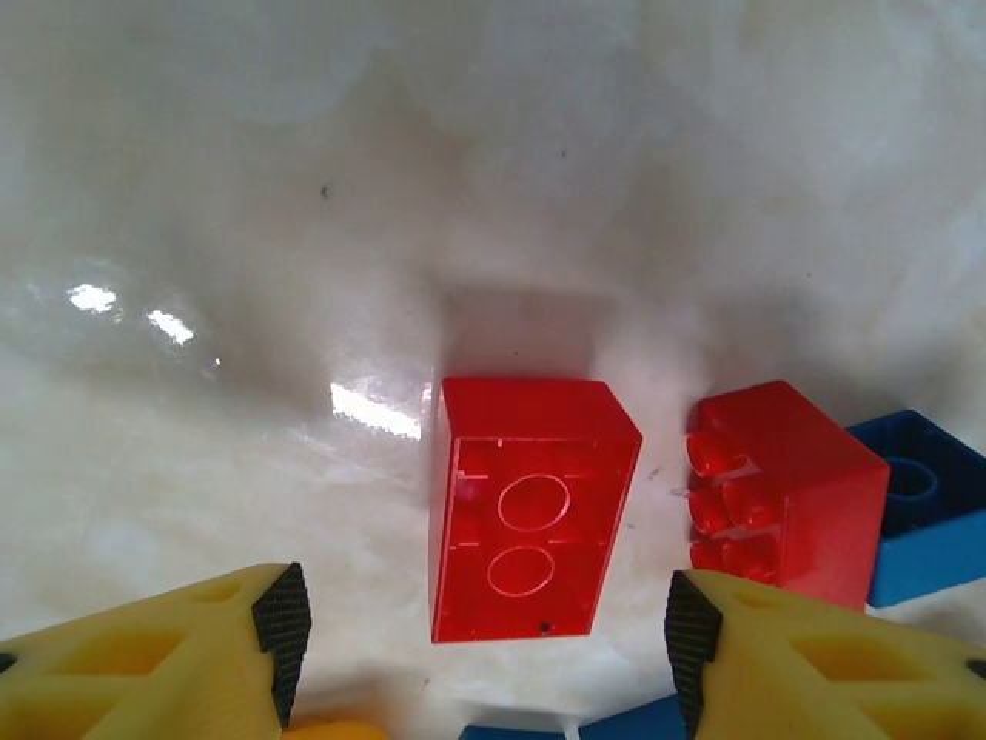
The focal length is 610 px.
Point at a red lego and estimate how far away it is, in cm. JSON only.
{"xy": [535, 454], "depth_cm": 9.9}
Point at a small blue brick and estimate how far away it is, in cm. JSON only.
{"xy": [932, 532], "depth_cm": 11.1}
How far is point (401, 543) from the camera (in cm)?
13.3
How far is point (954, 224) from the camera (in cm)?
11.7
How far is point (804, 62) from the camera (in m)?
0.099
